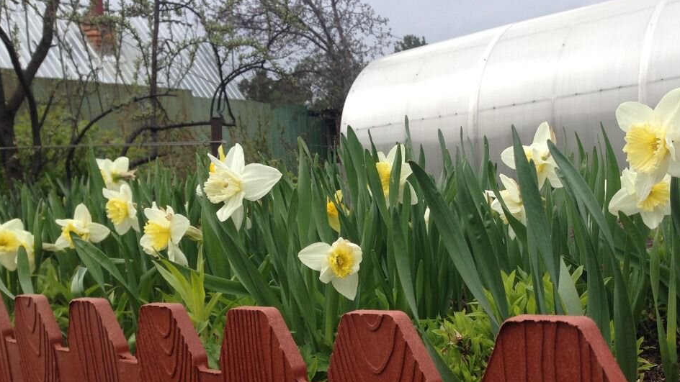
The white daffodil near (x=661, y=141) is how far from the camera? A rough figure will do. Don't use digits.

One hundred twenty-eight centimetres.

